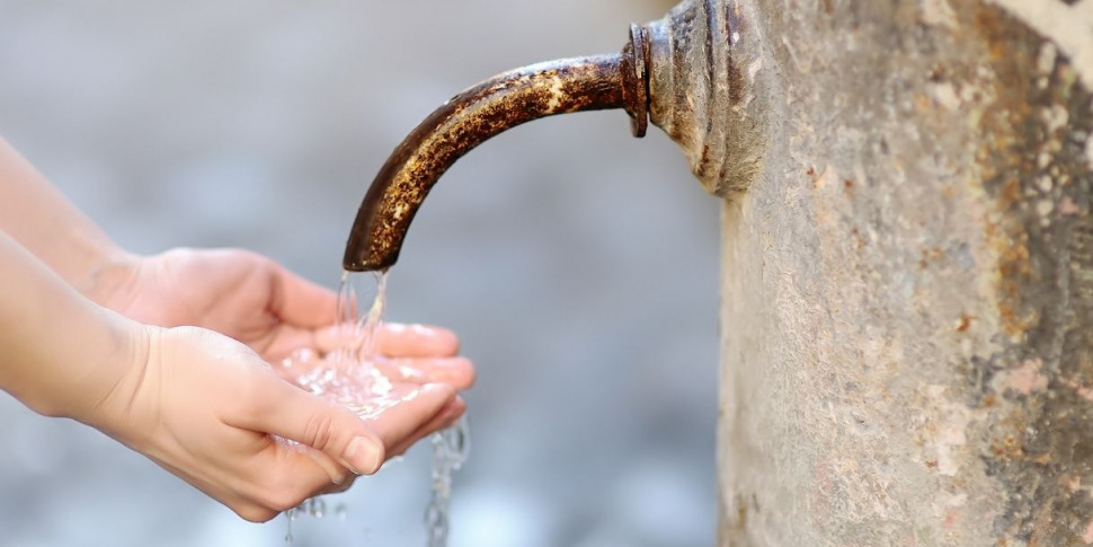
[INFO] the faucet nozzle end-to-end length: 6 inches
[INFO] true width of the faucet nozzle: 1 inch
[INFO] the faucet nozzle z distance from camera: 28 inches
